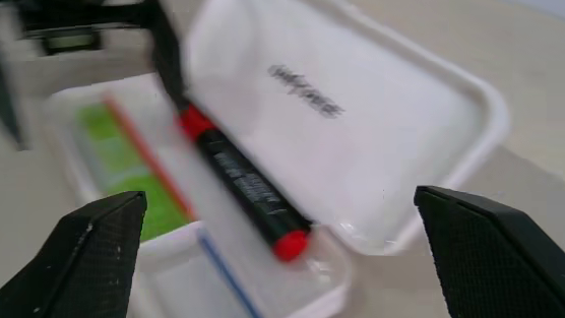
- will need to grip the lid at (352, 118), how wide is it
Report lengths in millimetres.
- 95 millimetres.
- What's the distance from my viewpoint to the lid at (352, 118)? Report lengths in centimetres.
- 19.9 centimetres.
